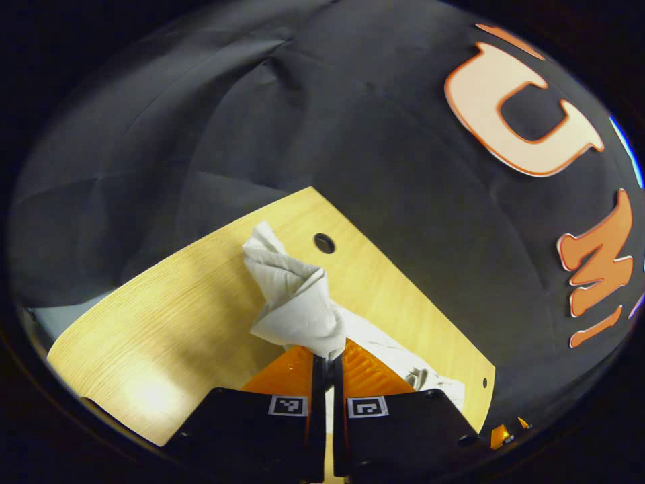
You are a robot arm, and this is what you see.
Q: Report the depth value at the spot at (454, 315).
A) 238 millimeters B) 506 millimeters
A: B
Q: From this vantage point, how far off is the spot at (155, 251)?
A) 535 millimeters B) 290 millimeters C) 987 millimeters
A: A
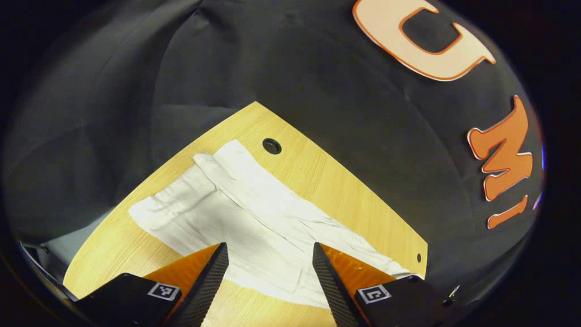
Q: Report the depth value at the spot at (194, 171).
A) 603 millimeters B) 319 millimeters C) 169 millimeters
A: B
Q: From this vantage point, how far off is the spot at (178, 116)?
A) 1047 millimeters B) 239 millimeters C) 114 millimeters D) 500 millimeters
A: D
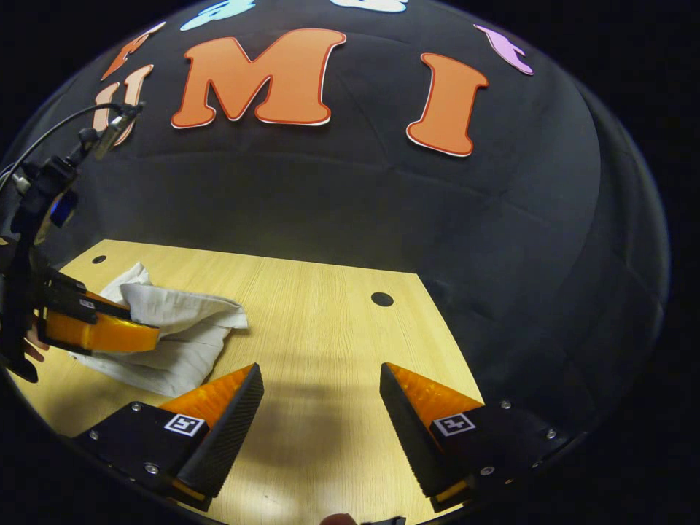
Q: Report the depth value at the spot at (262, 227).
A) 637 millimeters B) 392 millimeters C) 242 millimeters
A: B
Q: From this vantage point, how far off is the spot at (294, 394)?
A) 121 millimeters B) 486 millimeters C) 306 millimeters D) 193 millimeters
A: D
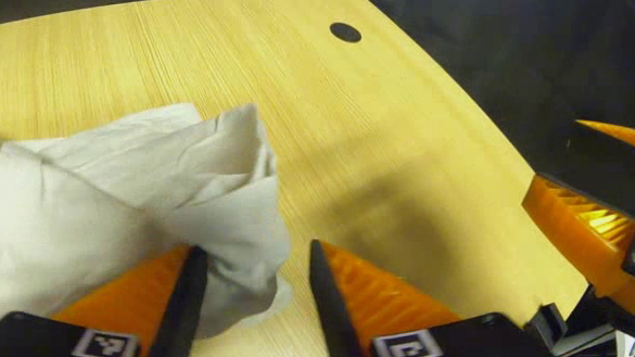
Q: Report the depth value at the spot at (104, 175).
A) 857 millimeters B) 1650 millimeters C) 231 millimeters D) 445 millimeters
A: C
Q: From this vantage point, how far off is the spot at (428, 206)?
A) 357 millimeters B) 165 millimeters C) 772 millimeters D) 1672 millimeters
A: A
